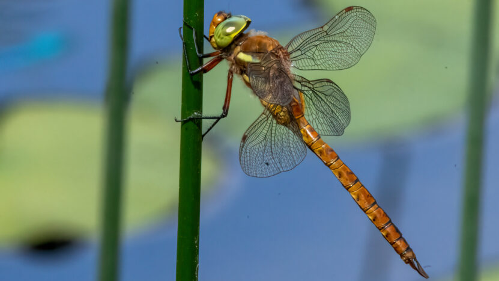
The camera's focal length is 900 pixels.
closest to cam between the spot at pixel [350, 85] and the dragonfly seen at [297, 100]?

Of the spot at pixel [350, 85] and the dragonfly seen at [297, 100], the shallower in depth is the dragonfly seen at [297, 100].

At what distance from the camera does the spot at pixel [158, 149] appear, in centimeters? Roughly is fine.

From where the picture was taken, the spot at pixel [158, 149] is about 24 cm away.

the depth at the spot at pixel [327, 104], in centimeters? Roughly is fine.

The spot at pixel [327, 104] appears at a camera distance of 17 cm.

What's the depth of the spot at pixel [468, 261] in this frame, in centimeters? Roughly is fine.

The distance between the lens and the spot at pixel [468, 261] is 13 cm.

